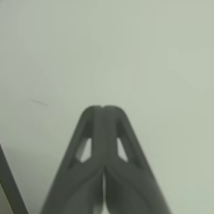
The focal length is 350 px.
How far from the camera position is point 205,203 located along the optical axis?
0.967 meters

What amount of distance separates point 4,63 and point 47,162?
302mm

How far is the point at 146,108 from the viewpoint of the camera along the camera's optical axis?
817 mm

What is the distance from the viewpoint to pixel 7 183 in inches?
39.99

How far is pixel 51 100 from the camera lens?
831 mm

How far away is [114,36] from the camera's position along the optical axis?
719 mm

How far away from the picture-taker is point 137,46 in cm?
72.8

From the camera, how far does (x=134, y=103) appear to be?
0.812 m

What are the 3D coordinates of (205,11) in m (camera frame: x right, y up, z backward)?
(0.192, 0.186, -0.668)

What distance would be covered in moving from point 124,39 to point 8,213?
644 millimetres

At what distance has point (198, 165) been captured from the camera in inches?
35.26

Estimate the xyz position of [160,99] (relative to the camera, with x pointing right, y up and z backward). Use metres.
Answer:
(0.122, 0.017, -0.799)

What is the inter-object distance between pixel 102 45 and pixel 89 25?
0.165 ft

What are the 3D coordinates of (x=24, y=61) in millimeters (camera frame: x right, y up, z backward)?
(-185, 101, -777)

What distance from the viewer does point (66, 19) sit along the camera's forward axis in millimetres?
709

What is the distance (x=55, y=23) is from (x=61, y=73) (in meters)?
0.119
